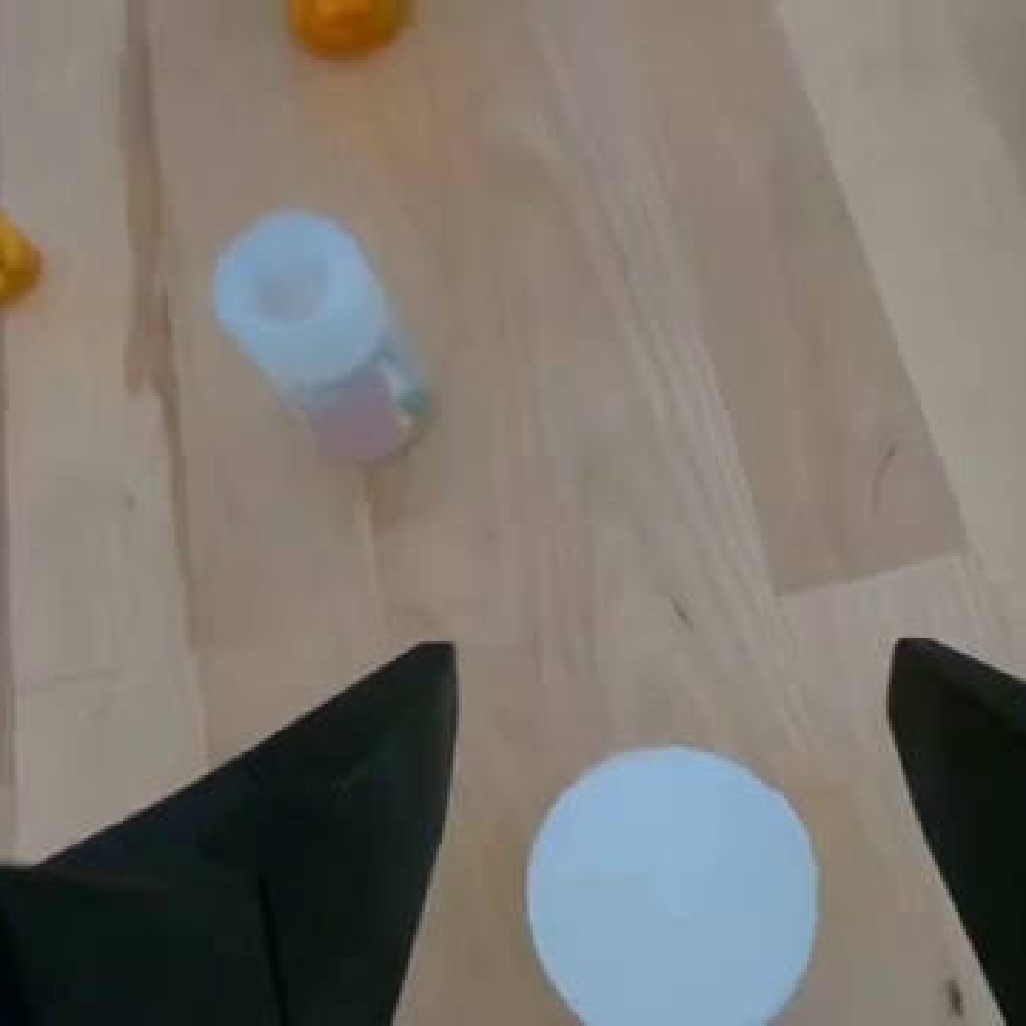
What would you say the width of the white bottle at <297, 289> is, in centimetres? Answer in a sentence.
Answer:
The real-world width of the white bottle at <297, 289> is close to 2.9 cm.
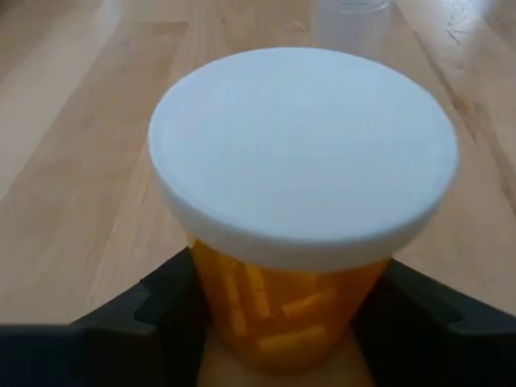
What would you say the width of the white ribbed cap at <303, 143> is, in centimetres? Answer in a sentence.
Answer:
The real-world width of the white ribbed cap at <303, 143> is close to 4.0 cm.
